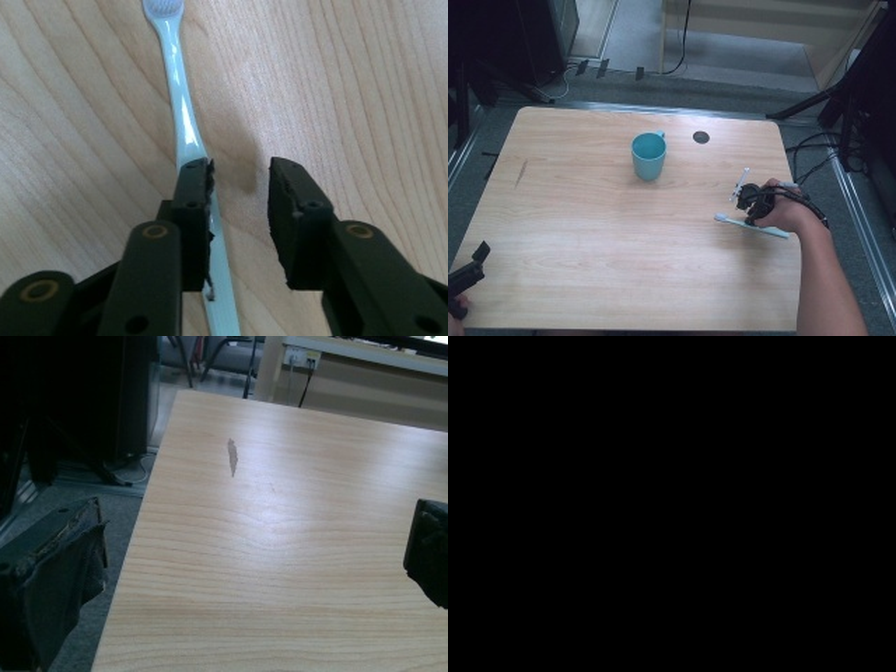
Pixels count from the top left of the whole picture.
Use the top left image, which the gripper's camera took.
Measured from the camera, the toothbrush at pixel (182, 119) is 10.7 cm away.
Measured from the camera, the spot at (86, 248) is 11.6 cm away.
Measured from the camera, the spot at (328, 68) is 11.1 cm away.
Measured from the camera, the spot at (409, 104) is 12.0 cm away.
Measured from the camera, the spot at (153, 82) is 10.3 cm away.
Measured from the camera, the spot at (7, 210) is 10.7 cm away.
